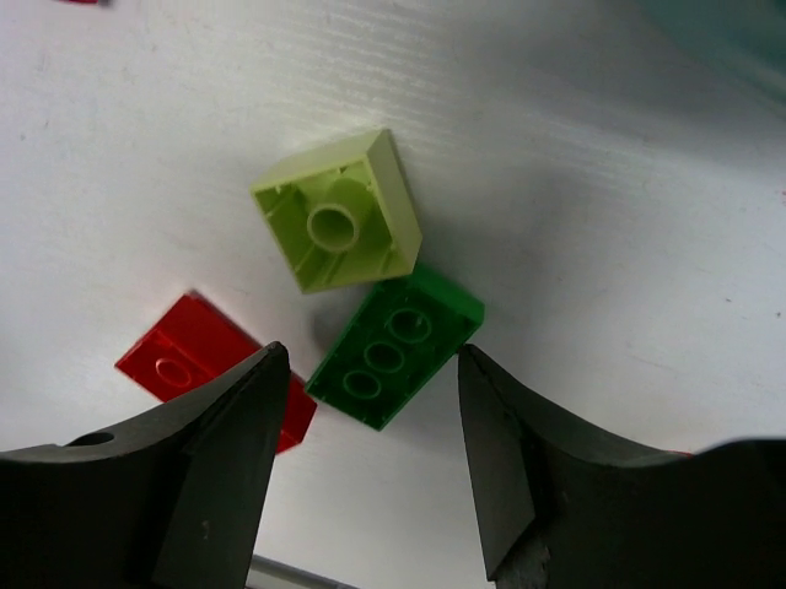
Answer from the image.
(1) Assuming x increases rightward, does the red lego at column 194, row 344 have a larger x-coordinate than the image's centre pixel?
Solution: no
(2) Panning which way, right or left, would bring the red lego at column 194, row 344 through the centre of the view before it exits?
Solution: left
